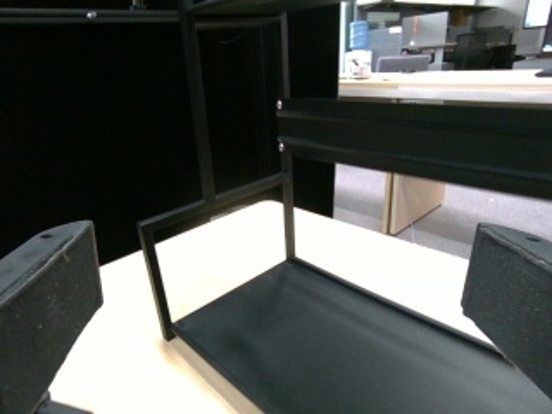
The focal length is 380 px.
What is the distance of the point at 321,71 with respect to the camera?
1.201 m

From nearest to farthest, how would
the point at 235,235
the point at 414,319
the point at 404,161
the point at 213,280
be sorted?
the point at 404,161, the point at 414,319, the point at 213,280, the point at 235,235

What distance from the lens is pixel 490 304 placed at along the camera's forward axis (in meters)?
0.086

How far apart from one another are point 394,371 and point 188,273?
0.288 m

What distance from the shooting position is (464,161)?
0.967ft

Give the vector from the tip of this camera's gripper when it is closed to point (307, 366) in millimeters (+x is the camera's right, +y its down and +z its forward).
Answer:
(29, 140, 234)

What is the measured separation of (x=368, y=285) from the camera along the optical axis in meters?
0.471

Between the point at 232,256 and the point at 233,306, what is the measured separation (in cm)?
13.0

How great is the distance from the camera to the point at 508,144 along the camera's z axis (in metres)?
0.271

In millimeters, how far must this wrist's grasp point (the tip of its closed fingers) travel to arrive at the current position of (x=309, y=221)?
535

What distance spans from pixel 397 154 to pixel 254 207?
0.411m

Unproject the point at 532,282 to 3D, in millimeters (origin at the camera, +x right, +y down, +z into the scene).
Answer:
(49, 14, 76)

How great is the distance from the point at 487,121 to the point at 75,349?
0.433m

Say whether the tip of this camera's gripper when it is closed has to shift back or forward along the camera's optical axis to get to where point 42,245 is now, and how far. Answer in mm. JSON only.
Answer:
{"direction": "back", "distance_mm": 40}

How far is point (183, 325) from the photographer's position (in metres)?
0.393

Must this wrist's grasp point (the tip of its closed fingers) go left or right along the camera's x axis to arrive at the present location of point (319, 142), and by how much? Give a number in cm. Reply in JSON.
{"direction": "right", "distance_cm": 4.4}

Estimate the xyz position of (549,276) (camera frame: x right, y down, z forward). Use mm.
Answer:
(50, 13, 73)

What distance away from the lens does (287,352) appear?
1.189 ft

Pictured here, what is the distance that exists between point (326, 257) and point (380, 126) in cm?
24.8

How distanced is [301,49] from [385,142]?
912 millimetres

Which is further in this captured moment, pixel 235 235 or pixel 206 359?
pixel 235 235

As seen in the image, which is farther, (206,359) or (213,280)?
(213,280)

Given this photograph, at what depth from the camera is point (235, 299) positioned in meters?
0.439

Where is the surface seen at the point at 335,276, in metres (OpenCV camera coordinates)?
(0.070, 0.084, 0.458)

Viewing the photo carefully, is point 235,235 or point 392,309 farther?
point 235,235

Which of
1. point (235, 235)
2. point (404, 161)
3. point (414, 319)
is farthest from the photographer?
point (235, 235)

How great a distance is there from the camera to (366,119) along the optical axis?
0.340 metres
